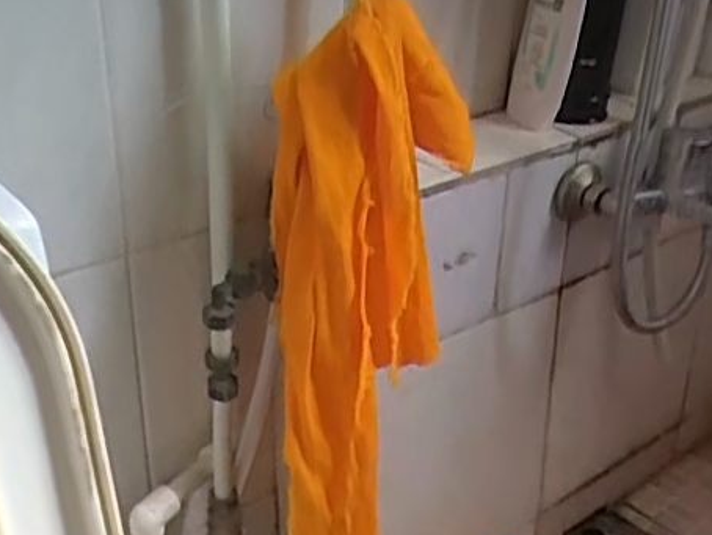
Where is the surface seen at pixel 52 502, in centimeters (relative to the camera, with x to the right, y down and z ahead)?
(-16.6, 12.9, 48.3)

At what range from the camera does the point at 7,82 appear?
580 mm

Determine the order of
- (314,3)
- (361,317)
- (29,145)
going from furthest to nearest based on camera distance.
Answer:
(314,3) > (361,317) > (29,145)

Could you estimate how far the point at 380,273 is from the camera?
0.671 metres

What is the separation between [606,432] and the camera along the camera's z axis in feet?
3.616

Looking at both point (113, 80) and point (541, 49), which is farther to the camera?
point (541, 49)

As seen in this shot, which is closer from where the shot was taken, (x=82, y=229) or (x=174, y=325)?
(x=82, y=229)

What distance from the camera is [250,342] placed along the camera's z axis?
0.725 meters

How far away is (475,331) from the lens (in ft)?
2.816

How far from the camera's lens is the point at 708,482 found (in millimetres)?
1184

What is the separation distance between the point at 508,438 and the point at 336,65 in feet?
1.689

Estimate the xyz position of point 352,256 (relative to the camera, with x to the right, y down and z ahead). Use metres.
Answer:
(-0.003, -0.008, 0.655)

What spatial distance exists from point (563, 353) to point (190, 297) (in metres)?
0.447

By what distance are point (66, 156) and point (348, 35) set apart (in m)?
0.215

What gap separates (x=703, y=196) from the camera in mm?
898

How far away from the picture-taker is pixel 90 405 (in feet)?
1.550

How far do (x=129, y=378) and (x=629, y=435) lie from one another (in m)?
0.675

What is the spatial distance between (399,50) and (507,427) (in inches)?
19.28

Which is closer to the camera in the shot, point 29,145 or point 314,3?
point 29,145

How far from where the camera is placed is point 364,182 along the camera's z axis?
25.04 inches

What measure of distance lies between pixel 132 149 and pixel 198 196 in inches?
2.52

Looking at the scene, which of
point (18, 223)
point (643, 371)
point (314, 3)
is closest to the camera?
point (18, 223)

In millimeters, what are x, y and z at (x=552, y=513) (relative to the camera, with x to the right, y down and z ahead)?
(234, 293, 1075)
